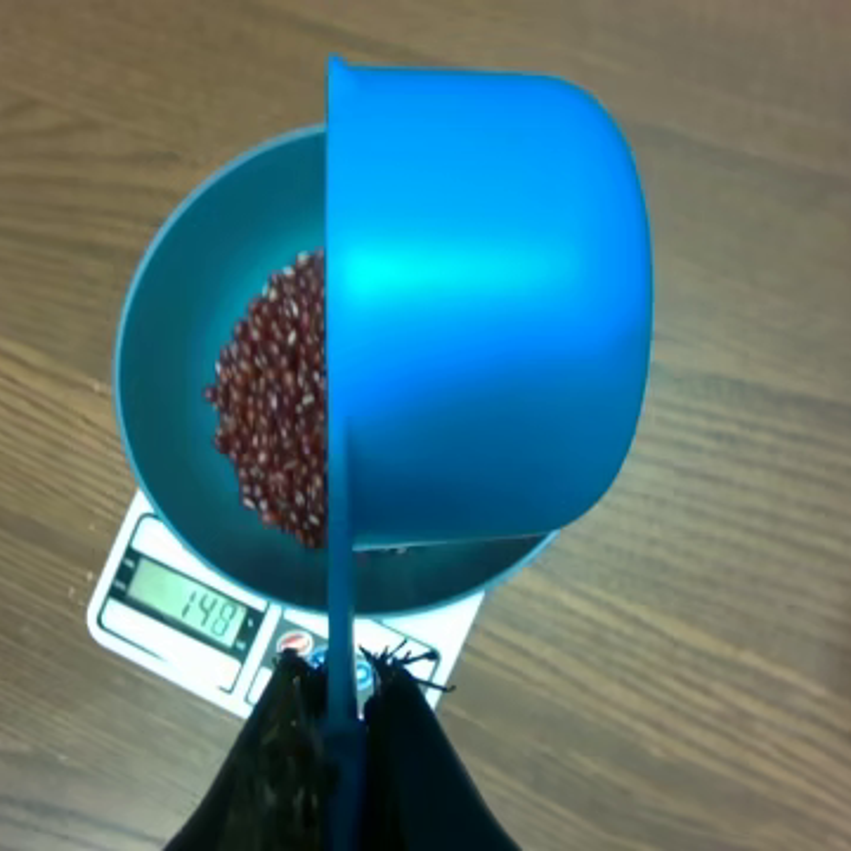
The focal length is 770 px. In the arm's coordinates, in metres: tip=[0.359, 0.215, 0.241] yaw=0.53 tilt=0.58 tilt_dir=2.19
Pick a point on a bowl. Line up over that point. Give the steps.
Bowl: at (247, 221)
Spot straight below the gripper: (393, 602)
Error right in the picture ≈ -0.056 m
Error up in the picture ≈ 0.137 m
Picture right, in the arm's axes = (cos(yaw), sin(yaw)) = (cos(0.53), sin(0.53)) = (0.863, 0.506)
Picture up, in the arm's axes = (-sin(yaw), cos(yaw)) = (-0.506, 0.863)
Move = error right × picture right + error up × picture up = -0.056 × (0.863, 0.506) + 0.137 × (-0.506, 0.863) = (-0.118, 0.090) m
New position = tip + move = (0.359, 0.215) + (-0.118, 0.090) = (0.241, 0.305) m
Length of the move = √((-0.118)² + 0.090²) = 0.148 m
Lined up before the move (within 0.02 m)? 0.148 ≥ 0.02, so no
